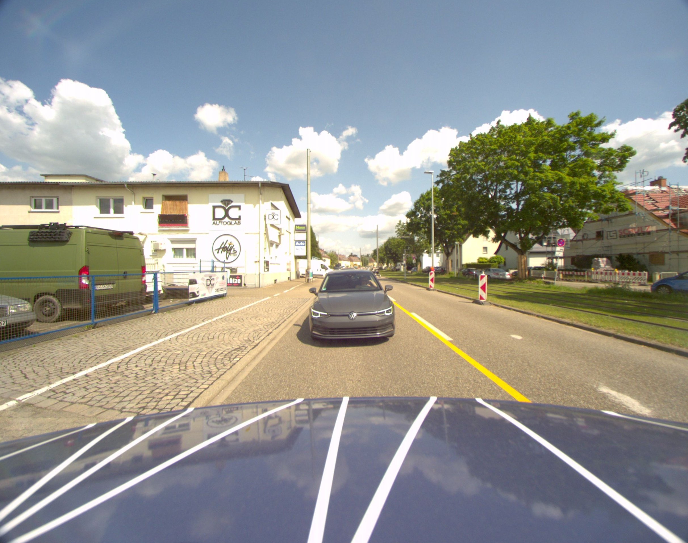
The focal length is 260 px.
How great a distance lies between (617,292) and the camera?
42.9ft

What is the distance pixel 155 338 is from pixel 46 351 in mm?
1706

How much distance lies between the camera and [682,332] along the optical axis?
20.9 ft

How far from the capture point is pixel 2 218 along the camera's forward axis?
1815cm

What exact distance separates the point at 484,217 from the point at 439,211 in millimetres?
14253

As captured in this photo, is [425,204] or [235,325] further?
[425,204]

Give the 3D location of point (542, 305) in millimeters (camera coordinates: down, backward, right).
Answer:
(1407, -10762, 8341)

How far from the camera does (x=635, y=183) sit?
81.8 feet

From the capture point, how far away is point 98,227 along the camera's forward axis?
18.0m

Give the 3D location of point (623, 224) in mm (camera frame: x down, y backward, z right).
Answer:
(-4939, -26974, 29585)

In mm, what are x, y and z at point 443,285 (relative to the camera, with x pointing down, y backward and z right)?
(1146, -20711, 8010)

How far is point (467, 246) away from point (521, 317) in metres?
56.4

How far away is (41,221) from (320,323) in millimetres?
24721

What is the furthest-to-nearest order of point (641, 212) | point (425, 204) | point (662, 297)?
point (425, 204), point (641, 212), point (662, 297)

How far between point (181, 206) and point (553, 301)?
2217 cm

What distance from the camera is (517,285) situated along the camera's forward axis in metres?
20.3

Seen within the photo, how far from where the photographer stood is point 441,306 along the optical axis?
10.4 metres

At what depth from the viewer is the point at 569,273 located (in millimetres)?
26424

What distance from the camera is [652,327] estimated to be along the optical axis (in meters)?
6.84

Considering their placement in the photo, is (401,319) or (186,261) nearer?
(401,319)

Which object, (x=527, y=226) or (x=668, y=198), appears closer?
(x=527, y=226)

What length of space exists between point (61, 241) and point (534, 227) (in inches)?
1167

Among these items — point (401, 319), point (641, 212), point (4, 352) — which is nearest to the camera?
point (4, 352)
